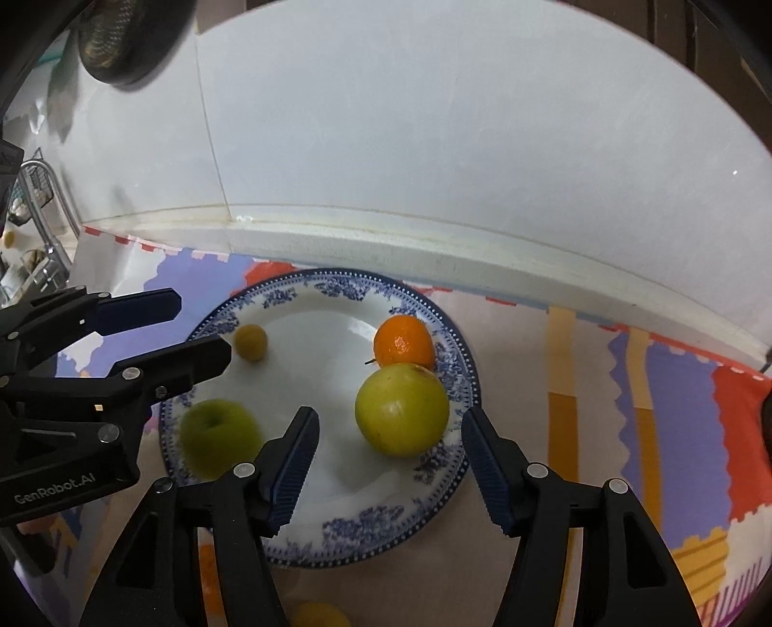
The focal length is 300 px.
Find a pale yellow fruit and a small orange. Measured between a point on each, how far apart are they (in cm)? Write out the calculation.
Pale yellow fruit: pixel (250, 340), depth ≈ 19.1 cm
Small orange: pixel (403, 340), depth ≈ 17.2 cm
Difference in the image plane ≈ 10.5 cm
Depth difference = 19.1 - 17.2 = 1.9 cm
Straight-line distance = √(difference in the image plane² + depth difference²) = √(10.5² + 1.9²) = 10.7 cm
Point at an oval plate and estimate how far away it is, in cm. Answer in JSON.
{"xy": [363, 501], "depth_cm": 13.9}
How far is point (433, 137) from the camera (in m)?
0.166
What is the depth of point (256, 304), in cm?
22.7
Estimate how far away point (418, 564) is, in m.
0.121
